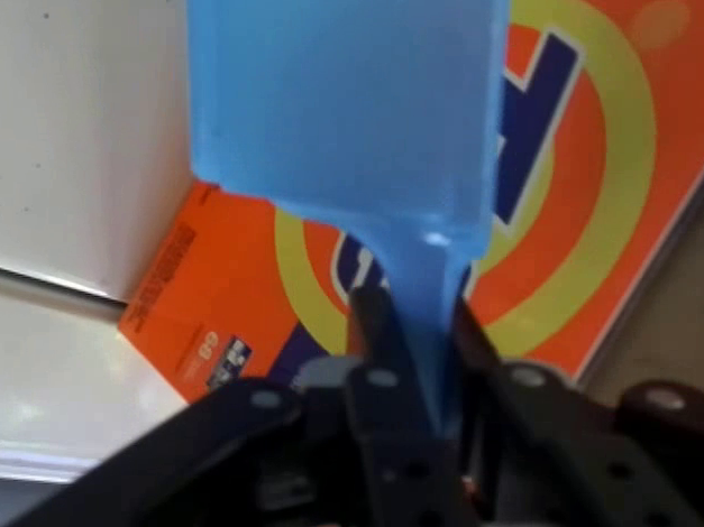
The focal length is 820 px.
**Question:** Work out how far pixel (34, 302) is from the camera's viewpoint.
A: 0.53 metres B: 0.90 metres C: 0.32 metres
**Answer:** C

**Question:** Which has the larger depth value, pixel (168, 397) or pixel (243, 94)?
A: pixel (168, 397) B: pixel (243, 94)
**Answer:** A

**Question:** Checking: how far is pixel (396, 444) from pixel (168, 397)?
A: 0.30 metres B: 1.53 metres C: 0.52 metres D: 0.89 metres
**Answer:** A

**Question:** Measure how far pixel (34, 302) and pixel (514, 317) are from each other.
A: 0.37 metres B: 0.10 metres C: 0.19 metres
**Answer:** C

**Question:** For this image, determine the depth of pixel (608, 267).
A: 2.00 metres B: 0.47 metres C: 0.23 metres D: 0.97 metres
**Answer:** C

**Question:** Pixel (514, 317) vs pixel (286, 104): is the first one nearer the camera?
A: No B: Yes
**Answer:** A

